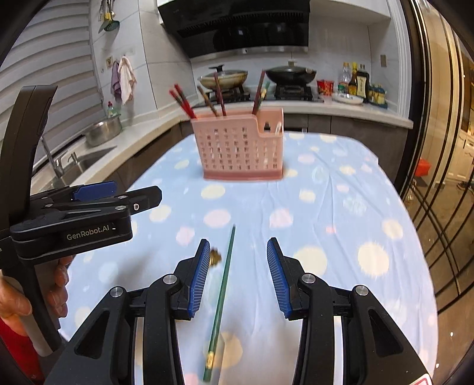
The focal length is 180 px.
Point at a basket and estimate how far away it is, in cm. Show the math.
Position in the image: (236, 149)
Edges: (236, 109), (238, 180)
Size in pixels = √((238 - 236)² + (180 - 109)²) = 71 px
Real size ≈ 15.9 cm
Depth = focal length · real size / size in pixels = 180 · 15.9 / 71 = 40.3 cm
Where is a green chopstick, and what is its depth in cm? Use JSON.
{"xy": [213, 345], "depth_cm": 16.0}
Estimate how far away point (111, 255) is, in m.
0.276
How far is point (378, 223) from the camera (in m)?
0.262
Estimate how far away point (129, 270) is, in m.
0.251
